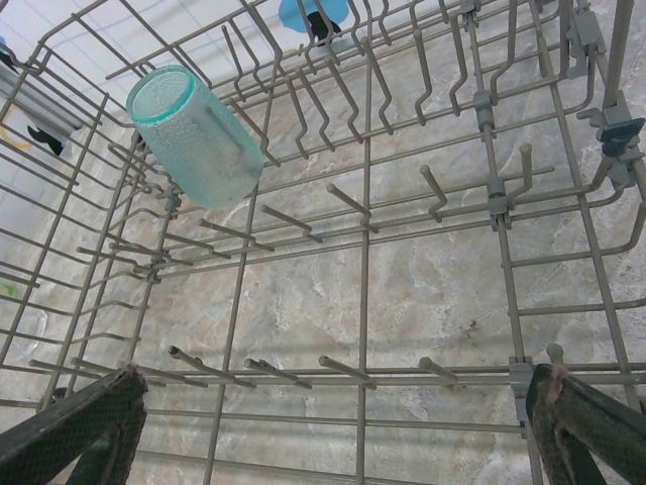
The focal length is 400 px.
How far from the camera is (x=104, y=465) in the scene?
0.082 meters

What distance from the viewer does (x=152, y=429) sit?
0.337 m

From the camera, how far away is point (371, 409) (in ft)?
0.855

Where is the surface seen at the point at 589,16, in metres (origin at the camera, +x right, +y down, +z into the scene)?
(0.148, -0.128, 0.220)

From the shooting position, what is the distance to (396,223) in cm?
31.1

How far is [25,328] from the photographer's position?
0.498 metres

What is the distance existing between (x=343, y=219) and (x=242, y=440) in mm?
190

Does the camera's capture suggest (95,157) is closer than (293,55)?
No

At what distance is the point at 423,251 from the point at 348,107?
185 mm

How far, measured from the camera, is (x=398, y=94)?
14.79 inches

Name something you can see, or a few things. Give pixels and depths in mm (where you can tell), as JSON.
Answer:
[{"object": "dish rack", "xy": [500, 193], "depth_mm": 260}, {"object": "teal cup", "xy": [197, 137]}]

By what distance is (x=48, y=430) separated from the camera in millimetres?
65

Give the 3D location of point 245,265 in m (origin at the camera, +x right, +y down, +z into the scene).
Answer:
(-0.076, 0.021, 0.370)

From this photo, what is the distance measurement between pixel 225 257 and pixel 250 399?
0.390 feet

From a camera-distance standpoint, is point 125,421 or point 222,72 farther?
point 222,72

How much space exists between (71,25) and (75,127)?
25.6cm

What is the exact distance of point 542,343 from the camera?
0.759 ft

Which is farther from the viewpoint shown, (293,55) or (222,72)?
(222,72)
